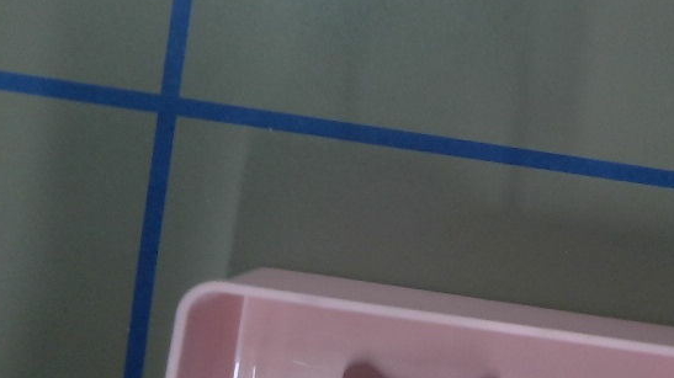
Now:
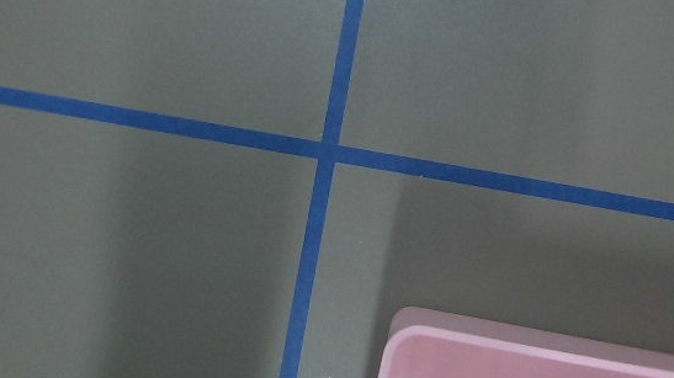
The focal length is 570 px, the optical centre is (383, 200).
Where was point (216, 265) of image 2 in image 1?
[51, 230]
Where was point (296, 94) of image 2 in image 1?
[130, 43]
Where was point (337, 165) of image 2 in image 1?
[178, 119]
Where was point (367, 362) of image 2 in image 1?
hidden
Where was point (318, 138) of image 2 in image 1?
[157, 91]
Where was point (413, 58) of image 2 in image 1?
[258, 2]
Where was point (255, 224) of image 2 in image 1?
[92, 185]
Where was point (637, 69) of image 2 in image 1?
[498, 11]
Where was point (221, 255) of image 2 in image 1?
[56, 219]
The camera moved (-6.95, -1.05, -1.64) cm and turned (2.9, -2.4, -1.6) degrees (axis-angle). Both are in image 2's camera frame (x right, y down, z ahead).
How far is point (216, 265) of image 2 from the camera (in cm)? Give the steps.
In image 1: (51, 230)
Lens distortion: small
Without the rotation = (51, 230) rotated by (-2.9, 2.4, 1.6) degrees = (80, 249)
Disparity in x = 80 - 216 = -136 px
Pixels from centre = 80 - 383 = -303 px
Depth = (focal length * move right - pixels from centre * move ahead) / disparity = (570 * (-6.95) - (-303) * (-1.64)) / (-136) = (-3961.5 - 496.92) / (-136) = -4458.42 / (-136) = 32.8 cm
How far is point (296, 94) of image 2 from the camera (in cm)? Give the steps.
In image 1: (130, 43)
Lens distortion: small
Without the rotation = (130, 43) rotated by (-2.9, 2.4, 1.6) degrees = (165, 70)
Disparity in x = 165 - 296 = -131 px
Pixels from centre = 165 - 383 = -218 px
Depth = (focal length * move right - pixels from centre * move ahead) / disparity = (570 * (-6.95) - (-218) * (-1.64)) / (-131) = (-3961.5 - 357.52) / (-131) = -4319.02 / (-131) = 33.0 cm
